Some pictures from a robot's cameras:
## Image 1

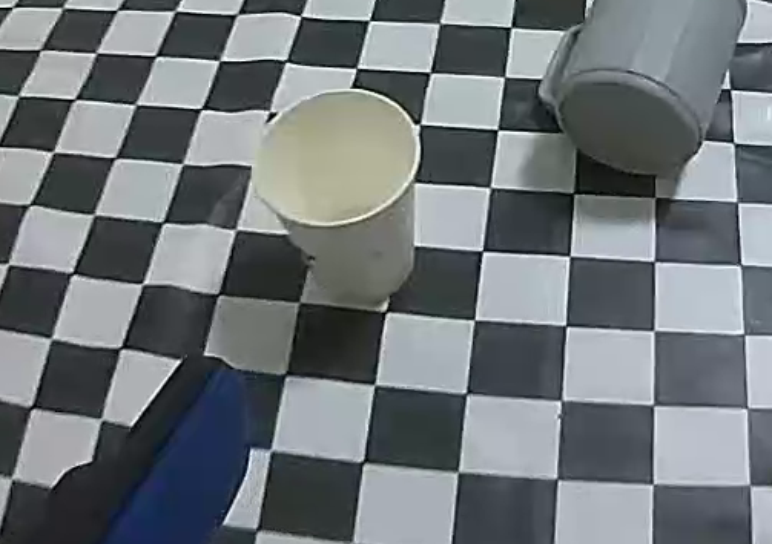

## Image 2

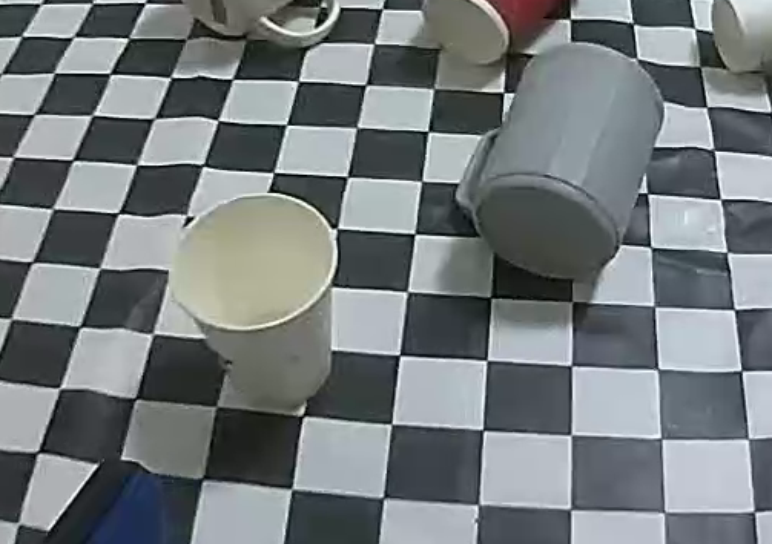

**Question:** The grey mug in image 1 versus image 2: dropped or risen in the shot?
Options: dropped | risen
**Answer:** risen

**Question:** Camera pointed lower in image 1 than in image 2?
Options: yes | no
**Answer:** yes

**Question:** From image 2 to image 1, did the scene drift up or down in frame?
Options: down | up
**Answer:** up

